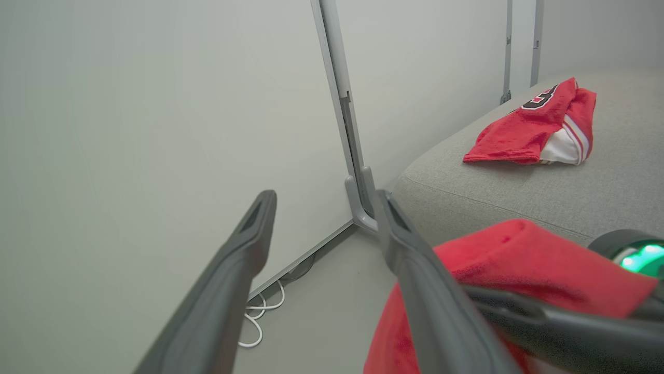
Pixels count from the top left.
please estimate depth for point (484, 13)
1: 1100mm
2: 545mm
1
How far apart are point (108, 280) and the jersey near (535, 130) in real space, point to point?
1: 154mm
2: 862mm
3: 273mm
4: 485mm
2
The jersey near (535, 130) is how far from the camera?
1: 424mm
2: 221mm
1
